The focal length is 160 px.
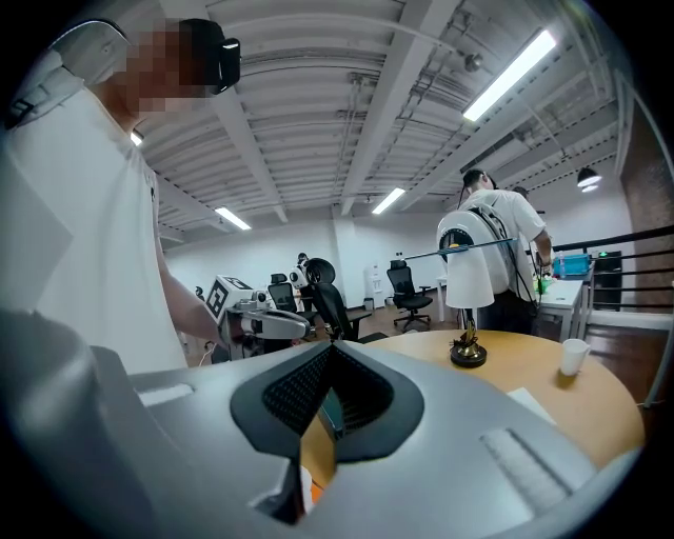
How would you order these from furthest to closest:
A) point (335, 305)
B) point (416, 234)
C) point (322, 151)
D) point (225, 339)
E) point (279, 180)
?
point (416, 234), point (279, 180), point (322, 151), point (335, 305), point (225, 339)

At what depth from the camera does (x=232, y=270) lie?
11.606 ft

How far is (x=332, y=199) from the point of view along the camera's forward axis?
376.1 centimetres

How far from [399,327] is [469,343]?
7.164 feet

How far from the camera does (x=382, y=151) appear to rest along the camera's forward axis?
7.444ft

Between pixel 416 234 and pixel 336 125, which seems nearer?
pixel 336 125

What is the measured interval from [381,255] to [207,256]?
4.49m

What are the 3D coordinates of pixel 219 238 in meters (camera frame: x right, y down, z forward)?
(-3.046, -0.712, 3.552)

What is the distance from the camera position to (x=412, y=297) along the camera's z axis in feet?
8.02

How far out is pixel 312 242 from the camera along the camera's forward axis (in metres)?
3.95

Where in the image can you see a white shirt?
[523, 217]

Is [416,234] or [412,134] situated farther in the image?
[416,234]

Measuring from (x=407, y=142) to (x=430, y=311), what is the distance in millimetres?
2977

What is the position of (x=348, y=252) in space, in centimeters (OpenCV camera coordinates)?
(26.4, -34.2, 391.1)

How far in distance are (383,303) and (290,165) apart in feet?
11.26

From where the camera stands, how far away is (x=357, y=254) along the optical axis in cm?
392.1

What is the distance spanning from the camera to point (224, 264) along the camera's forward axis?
138.43 inches

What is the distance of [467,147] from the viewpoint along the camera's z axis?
1.85 m
